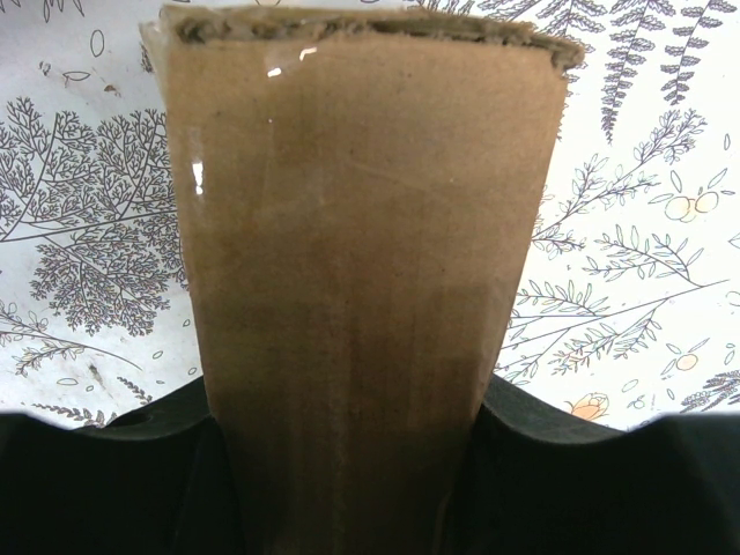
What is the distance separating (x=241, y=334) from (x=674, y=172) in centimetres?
16.2

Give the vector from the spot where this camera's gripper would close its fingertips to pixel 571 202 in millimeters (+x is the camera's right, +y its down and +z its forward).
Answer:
(77, -46, 13)

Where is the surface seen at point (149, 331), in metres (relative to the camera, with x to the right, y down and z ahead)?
(-0.085, 0.020, 0.182)

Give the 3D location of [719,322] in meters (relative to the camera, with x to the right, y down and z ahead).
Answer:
(0.152, 0.017, 0.190)

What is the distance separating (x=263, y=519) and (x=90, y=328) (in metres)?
0.130

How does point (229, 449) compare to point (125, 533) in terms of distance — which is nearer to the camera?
point (125, 533)

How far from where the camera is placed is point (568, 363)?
197 mm

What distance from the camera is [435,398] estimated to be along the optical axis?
0.272 ft

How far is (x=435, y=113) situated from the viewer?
0.208 ft

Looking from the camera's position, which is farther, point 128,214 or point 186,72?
point 128,214

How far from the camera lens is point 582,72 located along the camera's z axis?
0.142m

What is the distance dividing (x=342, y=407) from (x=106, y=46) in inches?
5.10

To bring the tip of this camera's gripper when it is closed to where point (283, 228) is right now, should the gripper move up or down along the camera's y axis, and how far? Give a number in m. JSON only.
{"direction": "up", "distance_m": 0.026}

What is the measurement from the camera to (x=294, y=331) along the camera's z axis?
75 mm

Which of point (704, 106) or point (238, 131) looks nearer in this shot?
point (238, 131)

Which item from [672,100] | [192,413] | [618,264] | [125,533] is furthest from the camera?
[618,264]

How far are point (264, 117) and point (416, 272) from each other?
1.27 inches

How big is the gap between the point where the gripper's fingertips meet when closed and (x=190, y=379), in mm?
89

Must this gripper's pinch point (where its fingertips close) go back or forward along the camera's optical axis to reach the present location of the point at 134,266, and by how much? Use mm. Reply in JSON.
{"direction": "forward", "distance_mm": 19}

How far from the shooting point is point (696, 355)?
19.8 cm

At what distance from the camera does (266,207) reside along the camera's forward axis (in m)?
0.067

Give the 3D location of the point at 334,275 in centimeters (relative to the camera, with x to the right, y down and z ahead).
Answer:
(-0.4, -0.1, 7.1)

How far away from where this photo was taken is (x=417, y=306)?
75 millimetres

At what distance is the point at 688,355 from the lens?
0.648ft

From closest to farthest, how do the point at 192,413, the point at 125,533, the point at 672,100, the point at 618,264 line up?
the point at 125,533 → the point at 192,413 → the point at 672,100 → the point at 618,264
